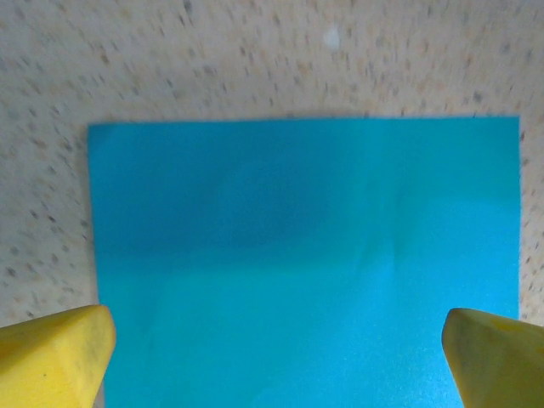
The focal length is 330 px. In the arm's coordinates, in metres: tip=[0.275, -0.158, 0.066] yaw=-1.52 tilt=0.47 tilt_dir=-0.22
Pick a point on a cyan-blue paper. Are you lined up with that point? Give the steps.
Cyan-blue paper: pixel (286, 263)
Spot straight below the gripper: (260, 278)
Offset right in the image: about 0.011 m
Offset up in the image: about 0.006 m
Image right, in the arm's axes = (cos(yaw), sin(yaw)) = (cos(-1.52), sin(-1.52)) = (0.051, -0.999)
Image up, in the arm's axes = (-sin(yaw), cos(yaw)) = (0.999, 0.051)
Move = offset right * image right + offset up * image up = 0.011 * (0.051, -0.999) + 0.006 * (0.999, 0.051) = (0.007, -0.011) m
Target = tip + move = (0.275, -0.158) + (0.007, -0.011) = (0.282, -0.169) m
Length of the move = sqrt(0.007^2 + (-0.011)^2) = 0.013 m
Lined up (within 0.02 m)? 0.013 < 0.02, so yes
